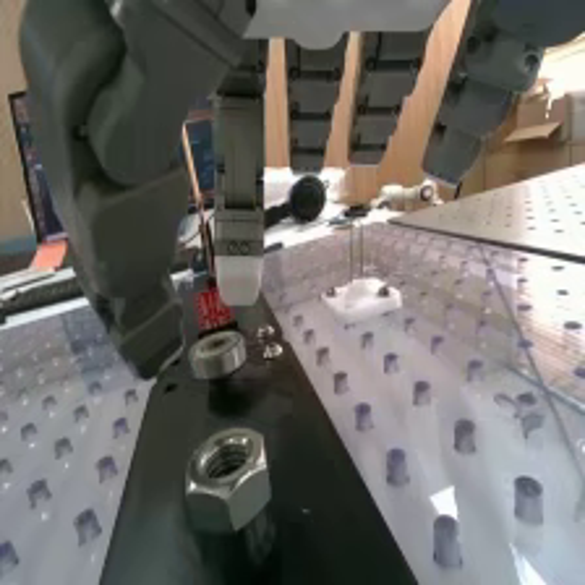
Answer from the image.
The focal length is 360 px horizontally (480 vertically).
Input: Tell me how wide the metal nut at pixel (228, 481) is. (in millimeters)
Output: 18mm
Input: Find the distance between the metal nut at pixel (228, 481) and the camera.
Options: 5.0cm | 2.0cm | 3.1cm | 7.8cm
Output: 7.8cm
